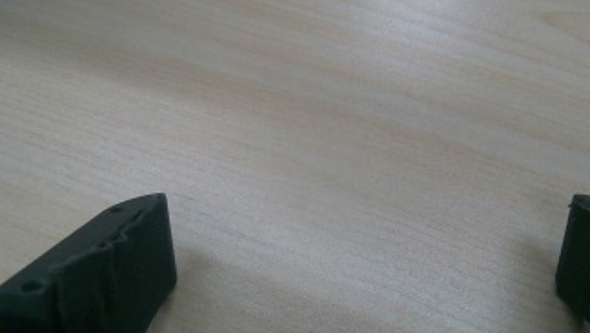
Prompt: Depth to the spot at (437, 213), please. In mm, please.
Response: In camera coordinates, the spot at (437, 213) has a depth of 105 mm.

Prompt: What's the depth to the spot at (335, 306)? In mm, please.
Response: The range from the camera to the spot at (335, 306) is 96 mm.

Prompt: Which is closer to the camera if you compare the spot at (62, 133) and the spot at (370, 319)?
Response: Looking at the spot at (62, 133) and the spot at (370, 319), what sits nearer the lens is the spot at (370, 319).

Prompt: The spot at (452, 184) — depth? In mm, please.
Response: The estimated depth of the spot at (452, 184) from the camera is 109 mm.

Prompt: Along the viewing direction, how far away is the spot at (408, 188)? In mm, please.
Response: Seen from the camera, the spot at (408, 188) lies at a depth of 109 mm.

Prompt: How far off is the spot at (408, 188) from the spot at (370, 319)? In mm, please.
Response: Straight-line distance, the spot at (370, 319) to the spot at (408, 188): 37 mm.

